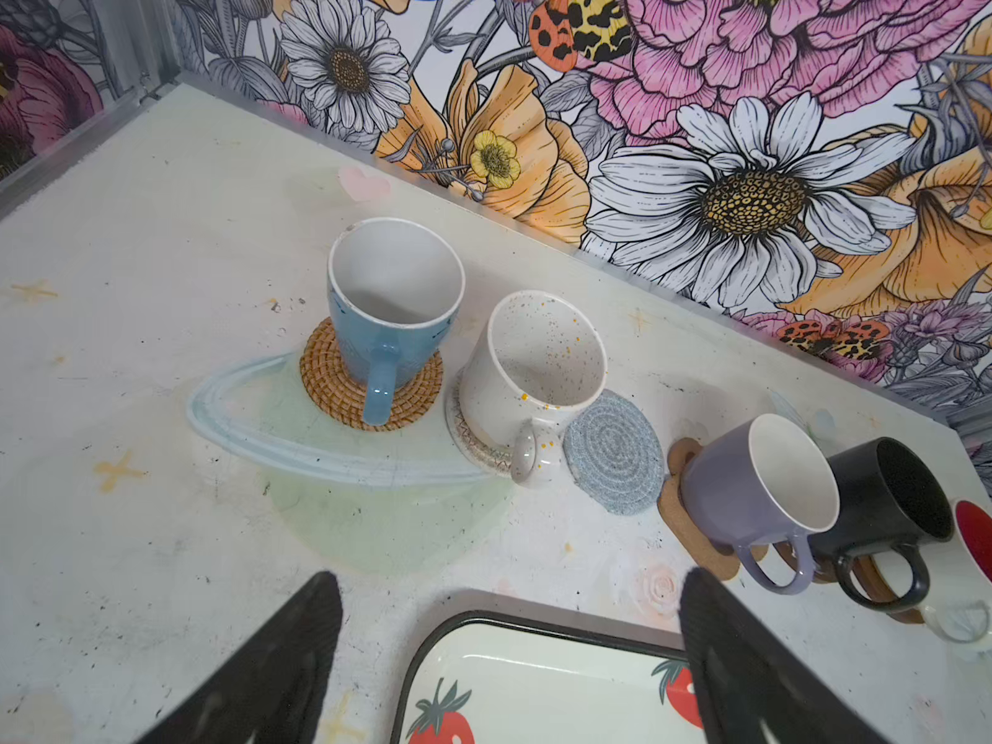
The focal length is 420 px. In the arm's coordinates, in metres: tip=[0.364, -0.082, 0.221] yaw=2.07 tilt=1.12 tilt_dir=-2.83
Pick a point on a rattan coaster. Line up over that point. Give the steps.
Rattan coaster: pixel (336, 394)
Where the gripper would land: (382, 649)
Error right in the image ≈ -0.060 m
Error up in the image ≈ 0.148 m
Image right, in the arm's axes = (cos(yaw), sin(yaw)) = (cos(2.07), sin(2.07)) = (-0.479, 0.878)
Image up, in the arm's axes = (-sin(yaw), cos(yaw)) = (-0.878, -0.479)
Move = error right × image right + error up × image up = -0.060 × (-0.479, 0.878) + 0.148 × (-0.878, -0.479) = (-0.101, -0.124) m
New position = tip + move = (0.364, -0.082) + (-0.101, -0.124) = (0.263, -0.206) m
Length of the move = √((-0.101)² + (-0.124)²) = 0.160 m
Lined up to begin with (within 0.02 m)? 0.160 ≥ 0.02, so no
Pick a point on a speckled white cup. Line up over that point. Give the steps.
Speckled white cup: pixel (526, 416)
Where the gripper would land: (382, 649)
Error right in the image ≈ 0.059 m
Error up in the image ≈ 0.114 m
Image right, in the arm's axes = (cos(yaw), sin(yaw)) = (cos(2.07), sin(2.07)) = (-0.479, 0.878)
Image up, in the arm's axes = (-sin(yaw), cos(yaw)) = (-0.878, -0.479)
Move = error right × image right + error up × image up = 0.059 × (-0.479, 0.878) + 0.114 × (-0.878, -0.479) = (-0.128, -0.003) m
New position = tip + move = (0.364, -0.082) + (-0.128, -0.003) = (0.236, -0.085) m
Length of the move = √((-0.128)² + (-0.003)²) = 0.128 m
Lined up to begin with (within 0.02 m)? 0.128 ≥ 0.02, so no
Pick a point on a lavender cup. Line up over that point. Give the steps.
Lavender cup: pixel (758, 482)
Where the gripper would land: (382, 649)
Error right in the image ≈ 0.245 m
Error up in the image ≈ 0.096 m
Image right, in the arm's axes = (cos(yaw), sin(yaw)) = (cos(2.07), sin(2.07)) = (-0.479, 0.878)
Image up, in the arm's axes = (-sin(yaw), cos(yaw)) = (-0.878, -0.479)
Move = error right × image right + error up × image up = 0.245 × (-0.479, 0.878) + 0.096 × (-0.878, -0.479) = (-0.202, 0.169) m
New position = tip + move = (0.364, -0.082) + (-0.202, 0.169) = (0.162, 0.087) m
Length of the move = √((-0.202)² + 0.169²) = 0.263 m
Lined up to begin with (within 0.02 m)? 0.263 ≥ 0.02, so no
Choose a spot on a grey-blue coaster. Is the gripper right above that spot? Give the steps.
Grey-blue coaster: pixel (613, 447)
Where the gripper would land: (382, 649)
Error right in the image ≈ 0.180 m
Error up in the image ≈ 0.146 m
Image right, in the arm's axes = (cos(yaw), sin(yaw)) = (cos(2.07), sin(2.07)) = (-0.479, 0.878)
Image up, in the arm's axes = (-sin(yaw), cos(yaw)) = (-0.878, -0.479)
Move = error right × image right + error up × image up = 0.180 × (-0.479, 0.878) + 0.146 × (-0.878, -0.479) = (-0.214, 0.088) m
New position = tip + move = (0.364, -0.082) + (-0.214, 0.088) = (0.150, 0.006) m
Length of the move = √((-0.214)² + 0.088²) = 0.231 m
Lined up (within 0.02 m)? 0.231 ≥ 0.02, so no
